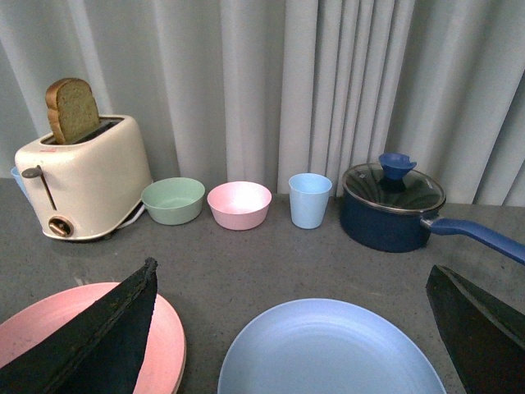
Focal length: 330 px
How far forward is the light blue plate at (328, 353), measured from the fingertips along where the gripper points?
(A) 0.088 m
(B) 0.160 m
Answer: B
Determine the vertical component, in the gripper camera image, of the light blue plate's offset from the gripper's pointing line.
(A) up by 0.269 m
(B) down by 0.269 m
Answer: B
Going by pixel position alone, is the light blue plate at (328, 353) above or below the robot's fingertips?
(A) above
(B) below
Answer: B
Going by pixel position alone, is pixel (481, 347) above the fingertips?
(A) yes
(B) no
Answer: B
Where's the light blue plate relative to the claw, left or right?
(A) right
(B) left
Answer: A
